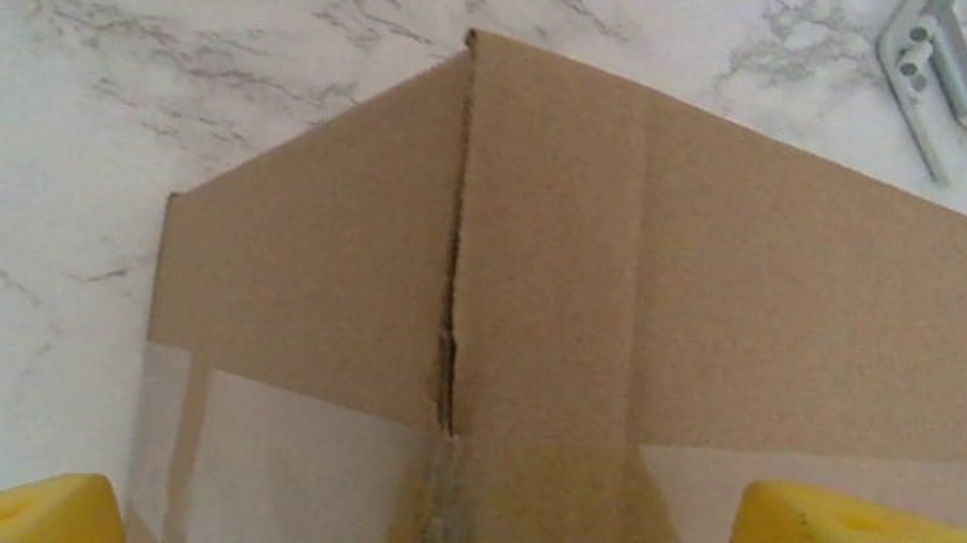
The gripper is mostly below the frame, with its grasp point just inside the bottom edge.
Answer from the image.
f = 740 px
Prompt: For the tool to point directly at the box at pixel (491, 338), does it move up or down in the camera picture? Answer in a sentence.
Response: Going by the hand-eye camera, the hand must shift toward the box up.

